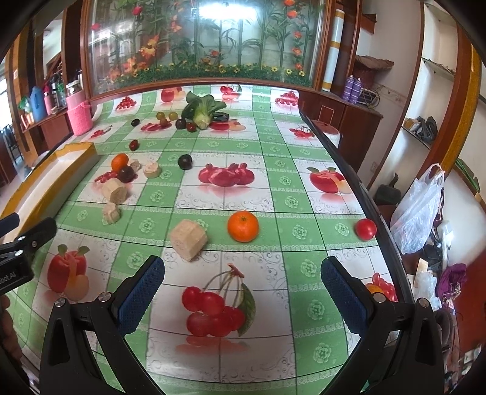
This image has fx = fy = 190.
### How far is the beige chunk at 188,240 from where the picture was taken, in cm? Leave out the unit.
17.1

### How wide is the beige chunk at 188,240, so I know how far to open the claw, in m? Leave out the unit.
0.035

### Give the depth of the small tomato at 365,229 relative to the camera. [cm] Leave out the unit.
20.8

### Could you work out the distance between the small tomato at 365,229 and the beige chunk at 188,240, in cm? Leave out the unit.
21.9

